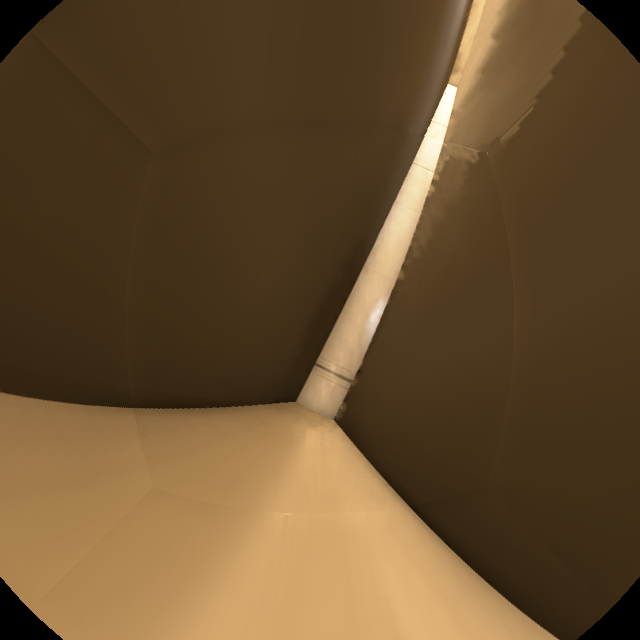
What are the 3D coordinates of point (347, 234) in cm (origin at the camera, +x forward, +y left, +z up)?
(23.2, -2.7, 8.4)

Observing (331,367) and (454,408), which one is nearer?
(454,408)

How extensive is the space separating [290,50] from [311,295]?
17.6 centimetres

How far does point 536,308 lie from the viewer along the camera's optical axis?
2.50 inches

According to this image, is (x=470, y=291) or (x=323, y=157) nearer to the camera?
(x=323, y=157)

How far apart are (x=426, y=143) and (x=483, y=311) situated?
1.247 metres

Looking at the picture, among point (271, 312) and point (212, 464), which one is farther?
point (271, 312)

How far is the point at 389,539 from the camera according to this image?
4.5 cm

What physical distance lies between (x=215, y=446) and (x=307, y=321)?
0.184 meters

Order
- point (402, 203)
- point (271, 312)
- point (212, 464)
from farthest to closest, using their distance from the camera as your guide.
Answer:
point (402, 203), point (271, 312), point (212, 464)

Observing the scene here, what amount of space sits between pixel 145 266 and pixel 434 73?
61.4 centimetres

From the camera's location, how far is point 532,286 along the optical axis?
0.228 ft

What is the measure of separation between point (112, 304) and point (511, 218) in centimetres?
16.9

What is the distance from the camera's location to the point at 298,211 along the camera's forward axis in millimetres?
101

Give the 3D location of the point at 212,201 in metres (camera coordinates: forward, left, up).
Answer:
(0.051, 0.026, 0.028)

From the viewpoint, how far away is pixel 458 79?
1.303 m

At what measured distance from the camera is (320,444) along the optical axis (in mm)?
156

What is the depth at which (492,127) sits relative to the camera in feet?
0.539

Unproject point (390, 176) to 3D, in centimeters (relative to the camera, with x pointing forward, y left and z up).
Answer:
(34.8, -11.6, 23.6)

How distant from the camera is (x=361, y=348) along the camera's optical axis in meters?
0.595

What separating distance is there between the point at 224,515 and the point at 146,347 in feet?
0.138

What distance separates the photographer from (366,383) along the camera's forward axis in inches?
14.50

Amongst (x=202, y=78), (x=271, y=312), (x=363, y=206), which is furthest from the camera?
(x=363, y=206)
